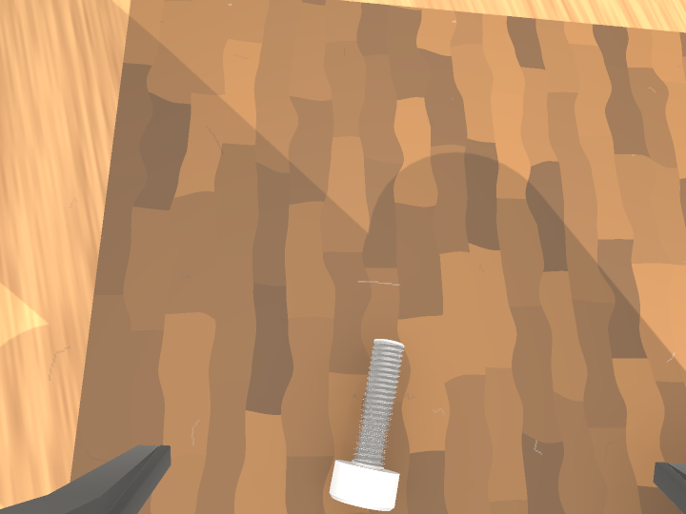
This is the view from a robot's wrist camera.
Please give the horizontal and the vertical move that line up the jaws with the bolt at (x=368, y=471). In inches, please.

0.3 to the left / 1.5 down

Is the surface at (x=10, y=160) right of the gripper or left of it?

left

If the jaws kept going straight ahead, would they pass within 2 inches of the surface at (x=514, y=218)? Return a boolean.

False

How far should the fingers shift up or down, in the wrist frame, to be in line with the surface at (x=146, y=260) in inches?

1.1 up

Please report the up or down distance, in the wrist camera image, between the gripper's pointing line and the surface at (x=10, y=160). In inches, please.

2.6 up

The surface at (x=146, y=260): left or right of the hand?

left

